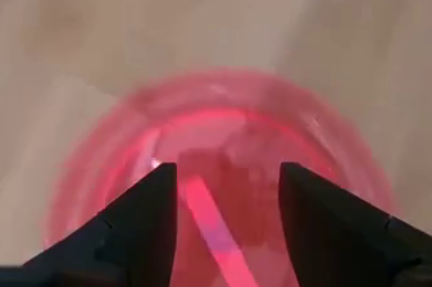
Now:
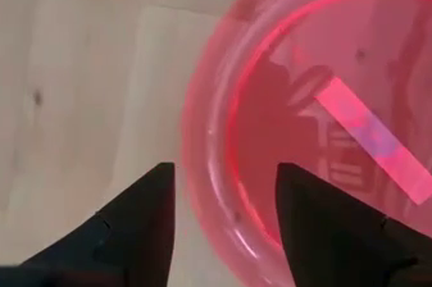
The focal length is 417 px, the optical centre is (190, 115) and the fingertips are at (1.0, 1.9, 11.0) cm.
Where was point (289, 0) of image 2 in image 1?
[176, 104]
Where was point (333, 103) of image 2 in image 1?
[192, 200]
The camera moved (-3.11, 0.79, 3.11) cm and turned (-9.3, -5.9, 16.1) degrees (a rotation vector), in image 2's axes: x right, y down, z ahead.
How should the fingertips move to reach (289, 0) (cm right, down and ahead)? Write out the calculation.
Same point in image 1: (176, 104)
Lens distortion: small
Corrected for the turn = (176, 104) rotated by (9.3, 5.9, -16.1) degrees = (206, 35)
Parallax in x = 206 − 289 = -83 px
Pixels from centre = 206 − 190 = 16 px
Depth = (focal length × move right − pixels from centre × move ahead) / parallax = (417 × (-3.11) − 16 × 3.11) / (-83) = (-1296.87 − 49.76) / (-83) = -1346.63 / (-83) = 16.2 cm
Right of the camera = (x − centre x) × depth / focal length = (289 − 190) × 16.2 / 417 = 3.8 cm
Down from the camera = (y − centre y) × depth / focal length = (0 − 115) × 16.2 / 417 = -4.5 cm
Offset = (right, down, depth) − fingertips = (3.8, -4.5, 16.2) − (1.0, 1.9, 11.0) = (2.8, -6.4, 5.2) cm
If I closed now, would that point be between the fingertips? no
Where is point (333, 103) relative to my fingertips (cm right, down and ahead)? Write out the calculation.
Same point in image 1: (192, 200)
Lens distortion: small
Corrected for the turn = (192, 200) rotated by (9.3, 5.9, -16.1) degrees = (248, 123)
Parallax in x = 248 − 333 = -85 px
Pixels from centre = 248 − 190 = 58 px
Depth = (focal length × move right − pixels from centre × move ahead) / parallax = (417 × (-3.11) − 58 × 3.11) / (-85) = (-1296.87 − 180.38) / (-85) = -1477.25 / (-85) = 17.4 cm
Right of the camera = (x − centre x) × depth / focal length = (333 − 190) × 17.4 / 417 = 6.0 cm
Down from the camera = (y − centre y) × depth / focal length = (103 − 115) × 17.4 / 417 = -0.5 cm
Offset = (right, down, depth) − fingertips = (6.0, -0.5, 17.4) − (1.0, 1.9, 11.0) = (5.0, -2.4, 6.4) cm
If I closed now, would that point be between the fingertips? no
